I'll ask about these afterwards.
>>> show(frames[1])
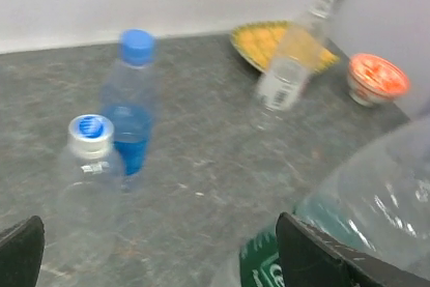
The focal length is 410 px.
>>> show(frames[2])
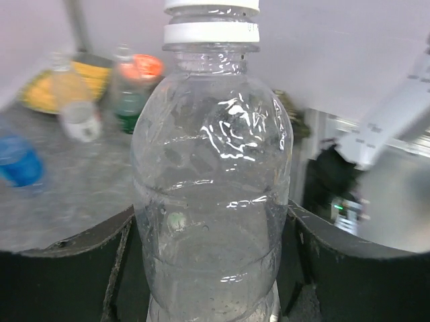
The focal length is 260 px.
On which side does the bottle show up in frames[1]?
left
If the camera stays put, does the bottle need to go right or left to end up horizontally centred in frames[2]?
right
